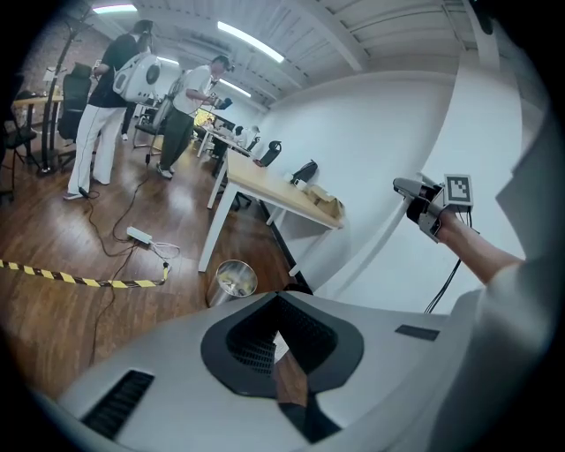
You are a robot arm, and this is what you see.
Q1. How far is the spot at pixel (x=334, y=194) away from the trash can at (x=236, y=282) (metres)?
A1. 1.181 m

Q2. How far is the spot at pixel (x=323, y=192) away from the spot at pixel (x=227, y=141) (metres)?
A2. 2.077 m

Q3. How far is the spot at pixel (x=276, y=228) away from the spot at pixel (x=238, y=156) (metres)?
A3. 1.110 m

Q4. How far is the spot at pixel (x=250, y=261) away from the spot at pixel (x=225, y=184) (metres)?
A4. 1.476 m

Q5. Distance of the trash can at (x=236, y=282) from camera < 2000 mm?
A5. Yes

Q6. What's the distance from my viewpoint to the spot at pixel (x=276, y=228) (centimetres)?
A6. 192.1 cm

